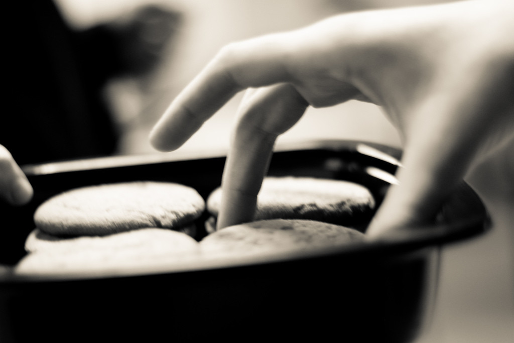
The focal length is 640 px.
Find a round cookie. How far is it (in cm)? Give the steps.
Location: (106, 252)
Endpoints: (21, 258), (197, 246)
Size in the image = √((197 - 21)² + (258 - 246)²) = 176 px
Actual size ≈ 7.2 cm
Depth = focal length × actual size / size in the image = 640 × 7.2 / 176 = 26.2 cm
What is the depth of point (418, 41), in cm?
23.3
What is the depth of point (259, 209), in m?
0.318
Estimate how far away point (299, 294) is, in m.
0.209
